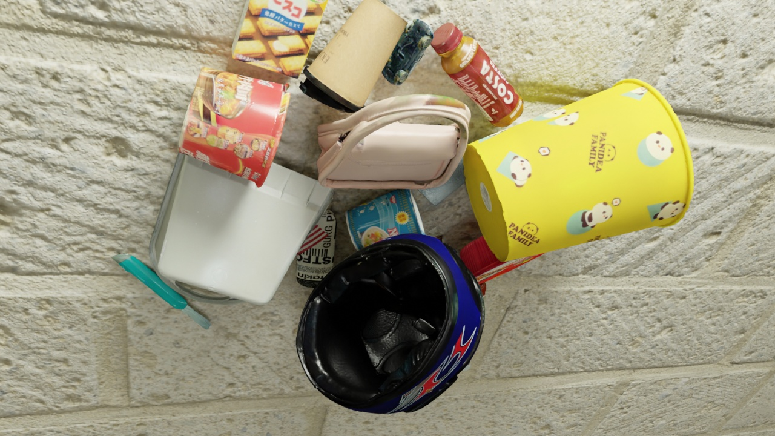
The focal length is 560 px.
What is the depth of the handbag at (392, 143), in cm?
71.5
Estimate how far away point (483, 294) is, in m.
1.063
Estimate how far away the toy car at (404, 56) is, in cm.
73.9
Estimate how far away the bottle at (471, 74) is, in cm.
77.7
